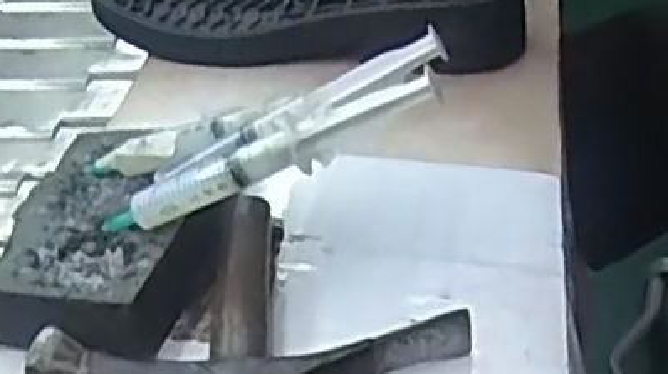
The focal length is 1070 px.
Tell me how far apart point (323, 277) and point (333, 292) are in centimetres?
1.1

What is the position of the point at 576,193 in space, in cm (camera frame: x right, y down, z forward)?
(24.3, 0.6, 109.2)

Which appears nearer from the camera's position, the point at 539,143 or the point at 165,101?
the point at 539,143

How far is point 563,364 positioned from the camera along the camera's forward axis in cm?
43.1

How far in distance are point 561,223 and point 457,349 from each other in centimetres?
10.7

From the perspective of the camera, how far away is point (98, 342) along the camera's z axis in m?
0.434

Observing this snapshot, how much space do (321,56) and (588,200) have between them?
54.3 centimetres

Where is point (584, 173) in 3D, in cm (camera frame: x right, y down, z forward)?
(24.9, -1.4, 108.0)

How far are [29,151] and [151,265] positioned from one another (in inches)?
11.20

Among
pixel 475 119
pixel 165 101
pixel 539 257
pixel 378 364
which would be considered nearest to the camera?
pixel 378 364

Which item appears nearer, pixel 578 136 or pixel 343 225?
pixel 343 225

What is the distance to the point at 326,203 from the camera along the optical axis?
0.510 m

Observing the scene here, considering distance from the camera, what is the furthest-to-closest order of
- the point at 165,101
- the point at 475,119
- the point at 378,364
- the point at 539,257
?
1. the point at 165,101
2. the point at 475,119
3. the point at 539,257
4. the point at 378,364

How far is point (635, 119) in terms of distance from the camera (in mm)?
1033

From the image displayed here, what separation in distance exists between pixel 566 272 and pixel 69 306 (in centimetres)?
21.7

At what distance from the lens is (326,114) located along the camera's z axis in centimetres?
43.2

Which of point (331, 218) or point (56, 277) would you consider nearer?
point (56, 277)

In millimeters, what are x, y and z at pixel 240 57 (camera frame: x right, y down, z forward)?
(-56, -78, 645)

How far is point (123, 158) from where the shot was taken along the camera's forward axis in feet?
1.631

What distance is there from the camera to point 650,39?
1.002 m

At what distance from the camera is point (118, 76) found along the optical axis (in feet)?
2.486

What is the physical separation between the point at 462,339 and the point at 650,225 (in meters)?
0.740

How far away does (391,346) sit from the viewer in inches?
16.56
